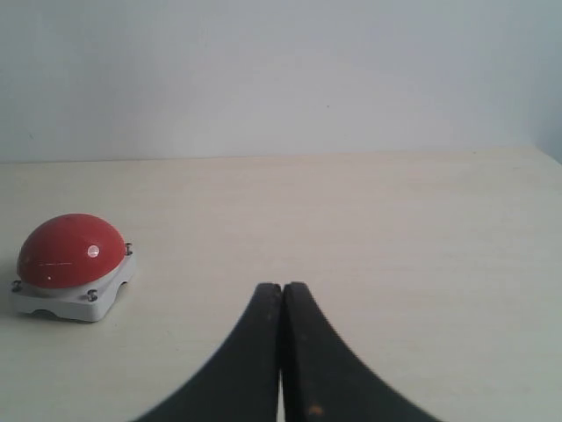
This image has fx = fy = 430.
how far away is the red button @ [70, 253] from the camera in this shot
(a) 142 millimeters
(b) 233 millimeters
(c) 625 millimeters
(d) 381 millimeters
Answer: d
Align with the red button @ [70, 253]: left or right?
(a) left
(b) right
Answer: a
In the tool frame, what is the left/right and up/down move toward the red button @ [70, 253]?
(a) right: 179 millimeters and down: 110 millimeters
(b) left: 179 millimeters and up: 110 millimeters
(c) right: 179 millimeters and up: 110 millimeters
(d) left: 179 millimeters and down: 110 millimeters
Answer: d
